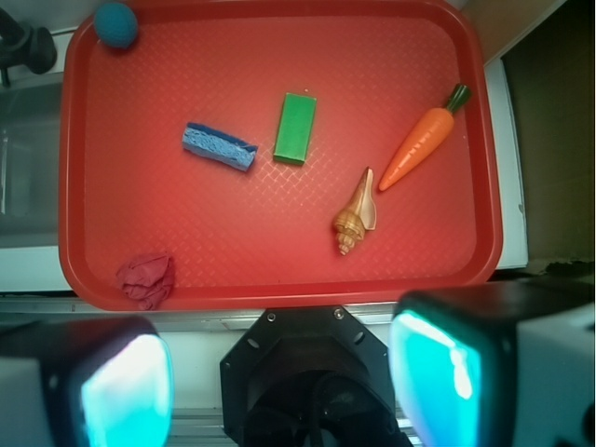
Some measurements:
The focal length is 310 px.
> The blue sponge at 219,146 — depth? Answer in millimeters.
About 279 mm.
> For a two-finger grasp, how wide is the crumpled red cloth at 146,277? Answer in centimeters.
About 5.0 cm.
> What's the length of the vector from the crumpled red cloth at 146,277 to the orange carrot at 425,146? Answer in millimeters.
About 281 mm.
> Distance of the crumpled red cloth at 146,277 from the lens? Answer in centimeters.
About 26.5 cm.
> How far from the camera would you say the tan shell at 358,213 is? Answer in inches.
About 10.8 in.
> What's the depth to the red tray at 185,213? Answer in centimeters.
About 29.4 cm.
